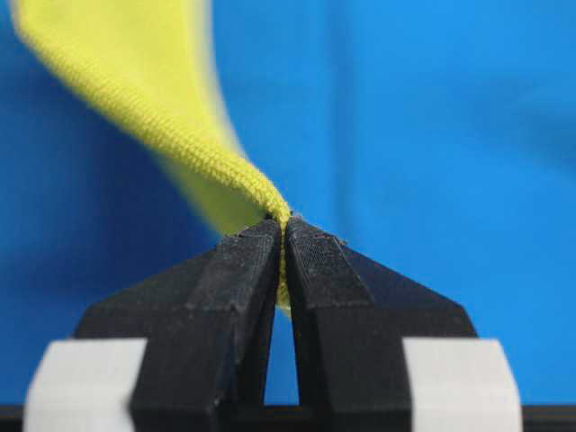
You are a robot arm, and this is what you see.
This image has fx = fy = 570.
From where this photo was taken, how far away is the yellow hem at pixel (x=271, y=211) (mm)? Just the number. 155
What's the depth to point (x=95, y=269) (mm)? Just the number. 316
